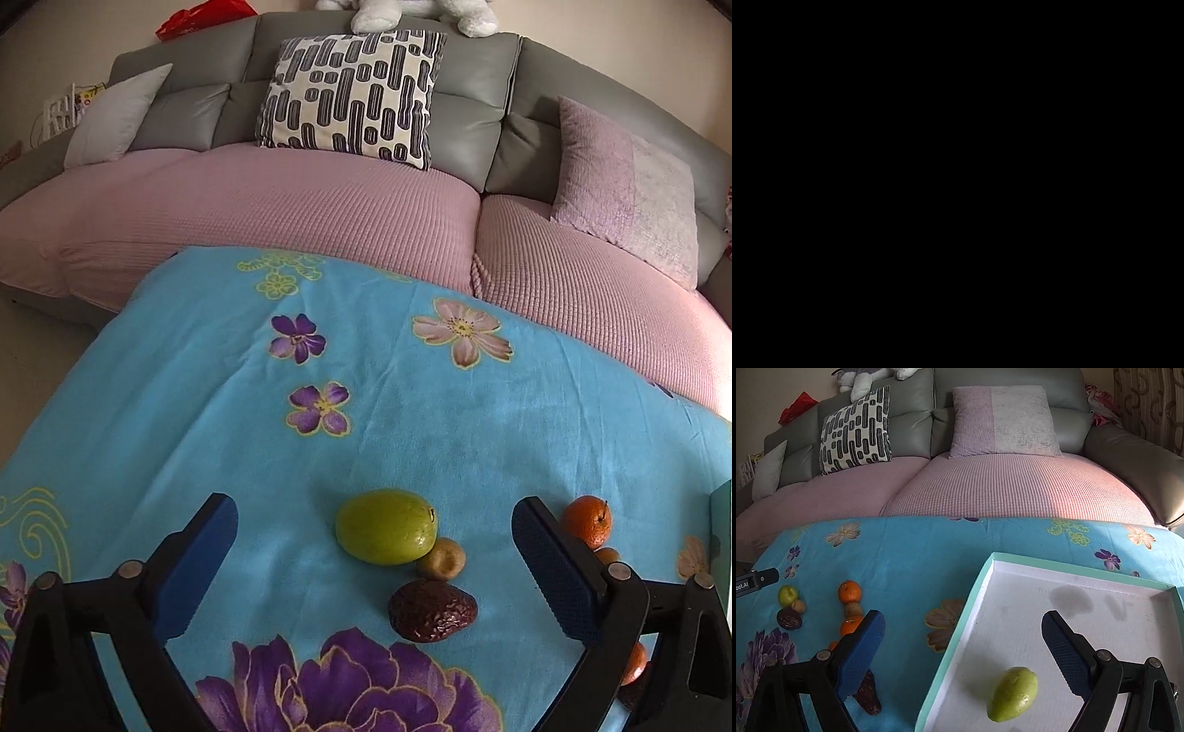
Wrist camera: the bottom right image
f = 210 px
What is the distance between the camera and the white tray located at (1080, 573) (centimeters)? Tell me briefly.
About 22.8 centimetres.
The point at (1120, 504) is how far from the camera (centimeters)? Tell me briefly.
Looks like 38.7 centimetres.
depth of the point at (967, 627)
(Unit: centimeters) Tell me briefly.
That's 20.7 centimetres.
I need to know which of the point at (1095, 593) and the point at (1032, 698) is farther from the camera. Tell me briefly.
The more distant is the point at (1095, 593).
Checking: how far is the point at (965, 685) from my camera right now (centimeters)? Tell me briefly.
It's 16.5 centimetres away.
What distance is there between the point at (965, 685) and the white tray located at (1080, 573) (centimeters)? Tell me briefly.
That's roughly 19.0 centimetres.
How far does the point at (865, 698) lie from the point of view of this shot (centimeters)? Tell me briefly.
Estimated at 14.1 centimetres.
